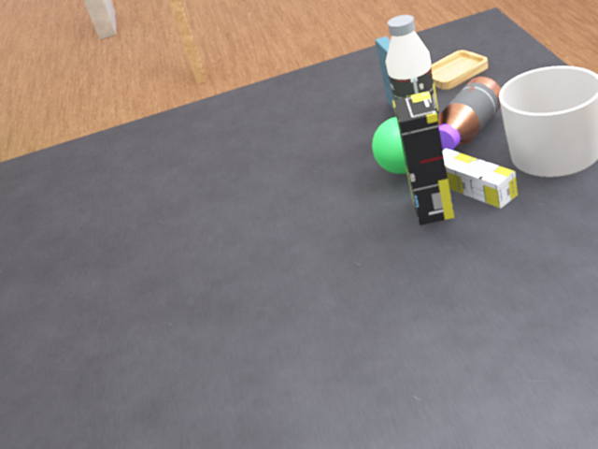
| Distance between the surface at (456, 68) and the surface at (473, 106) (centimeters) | 19.6 |
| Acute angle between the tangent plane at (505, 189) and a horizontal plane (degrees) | 90 |
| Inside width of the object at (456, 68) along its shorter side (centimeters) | 5.2 |
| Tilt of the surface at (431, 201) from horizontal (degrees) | 90 |
